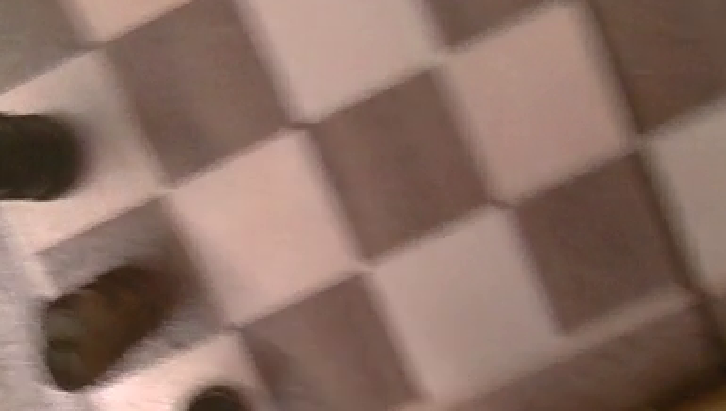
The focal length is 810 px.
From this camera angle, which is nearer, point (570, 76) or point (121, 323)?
point (121, 323)

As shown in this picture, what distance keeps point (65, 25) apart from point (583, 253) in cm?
11.1

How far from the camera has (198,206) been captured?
16.1 cm

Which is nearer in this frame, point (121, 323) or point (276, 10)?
point (121, 323)

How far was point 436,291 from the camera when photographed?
0.163 meters

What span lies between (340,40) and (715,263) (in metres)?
0.087

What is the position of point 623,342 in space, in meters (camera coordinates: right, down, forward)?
(0.053, 0.028, 0.165)

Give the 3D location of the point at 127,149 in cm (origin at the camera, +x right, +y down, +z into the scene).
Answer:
(-4.6, -1.1, 16.0)

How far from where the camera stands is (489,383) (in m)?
0.165

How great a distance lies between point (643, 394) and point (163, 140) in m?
0.111

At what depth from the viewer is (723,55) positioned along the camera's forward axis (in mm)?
162

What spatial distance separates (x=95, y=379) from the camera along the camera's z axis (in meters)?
0.127

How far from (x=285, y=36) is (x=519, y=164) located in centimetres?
5.2

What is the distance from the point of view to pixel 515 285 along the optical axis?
164 millimetres

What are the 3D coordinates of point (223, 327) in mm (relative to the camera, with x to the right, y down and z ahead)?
(-29, 25, 163)

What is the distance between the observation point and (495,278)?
164 millimetres

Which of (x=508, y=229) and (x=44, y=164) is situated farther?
(x=508, y=229)

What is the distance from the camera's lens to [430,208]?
16.2cm

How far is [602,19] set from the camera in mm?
161
